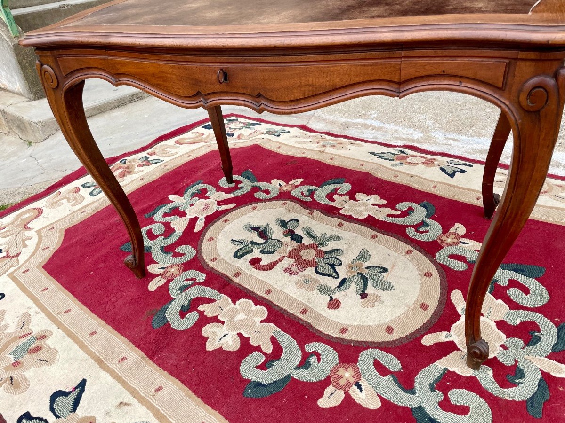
[INFO] the cabriole leg at 91,157 overall length: 0.608 m
[INFO] farther from viewpoint the drawer front vs the cabriole leg at 91,157: the cabriole leg
